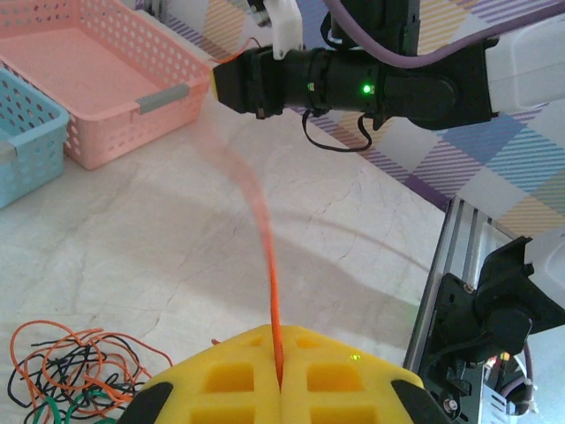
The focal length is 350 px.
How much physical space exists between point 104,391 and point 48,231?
0.165 metres

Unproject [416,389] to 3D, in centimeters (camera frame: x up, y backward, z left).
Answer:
(-3.1, -6.1, -2.5)

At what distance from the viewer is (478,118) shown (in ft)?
0.857

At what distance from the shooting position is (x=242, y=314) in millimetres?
356

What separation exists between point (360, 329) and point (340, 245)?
11.5cm

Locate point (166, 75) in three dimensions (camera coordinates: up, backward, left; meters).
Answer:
(0.207, -0.519, 0.167)

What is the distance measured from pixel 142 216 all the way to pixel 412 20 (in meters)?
0.325

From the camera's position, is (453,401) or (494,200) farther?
(494,200)

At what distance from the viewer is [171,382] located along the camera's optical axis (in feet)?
0.209

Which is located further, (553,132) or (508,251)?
(553,132)

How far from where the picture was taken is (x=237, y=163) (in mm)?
496

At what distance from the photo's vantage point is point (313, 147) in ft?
1.940

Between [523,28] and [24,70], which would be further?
[24,70]

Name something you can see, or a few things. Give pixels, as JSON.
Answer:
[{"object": "thin orange cable", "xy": [272, 292]}]

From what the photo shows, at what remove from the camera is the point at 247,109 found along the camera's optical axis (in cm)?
37.6

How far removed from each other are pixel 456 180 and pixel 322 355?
65.6 cm

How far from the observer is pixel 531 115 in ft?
1.730

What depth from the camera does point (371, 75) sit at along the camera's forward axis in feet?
0.980
